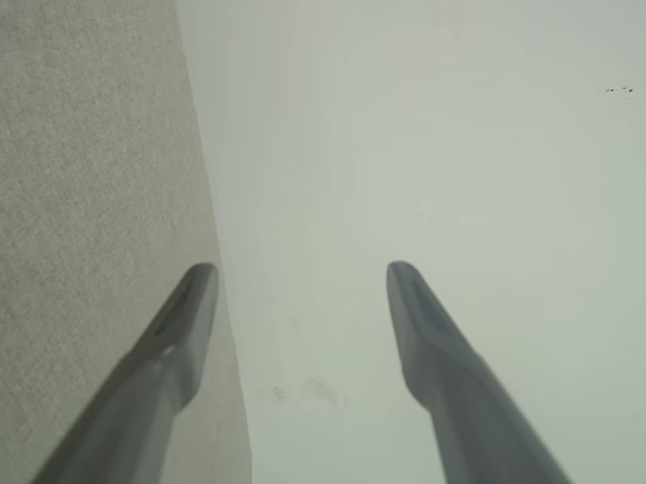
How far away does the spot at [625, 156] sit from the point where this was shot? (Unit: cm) About 61.2 centimetres.
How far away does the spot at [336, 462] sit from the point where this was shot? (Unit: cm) About 108.1 centimetres.
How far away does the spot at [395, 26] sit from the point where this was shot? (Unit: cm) About 53.7 centimetres.
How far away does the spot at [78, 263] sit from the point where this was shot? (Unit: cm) About 19.1 centimetres.
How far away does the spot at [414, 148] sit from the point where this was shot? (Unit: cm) About 62.3 centimetres.
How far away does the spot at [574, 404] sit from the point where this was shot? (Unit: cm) About 88.7 centimetres.
